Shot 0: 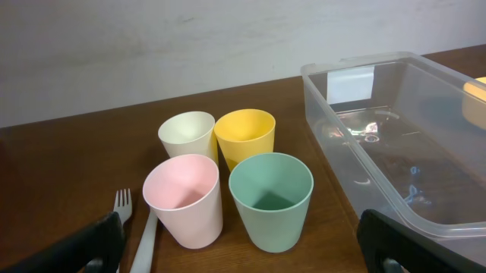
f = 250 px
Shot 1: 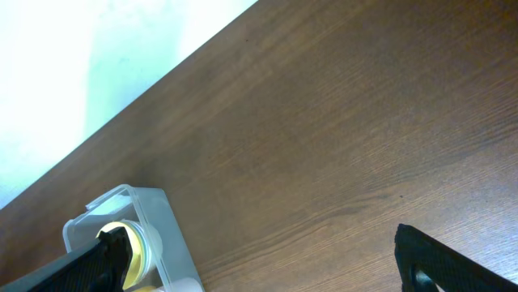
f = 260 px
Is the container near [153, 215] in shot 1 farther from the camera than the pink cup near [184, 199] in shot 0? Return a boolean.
true
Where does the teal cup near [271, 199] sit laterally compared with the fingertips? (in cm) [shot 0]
right by 3.2 cm
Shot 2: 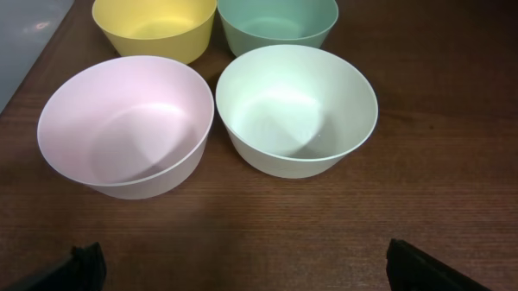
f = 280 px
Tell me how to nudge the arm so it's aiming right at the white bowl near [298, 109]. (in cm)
right by 5.4 cm, up by 0.1 cm
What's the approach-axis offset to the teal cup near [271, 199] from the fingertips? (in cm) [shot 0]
15.4 cm
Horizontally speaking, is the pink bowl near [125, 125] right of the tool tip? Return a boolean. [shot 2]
false
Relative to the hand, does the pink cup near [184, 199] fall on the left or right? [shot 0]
left
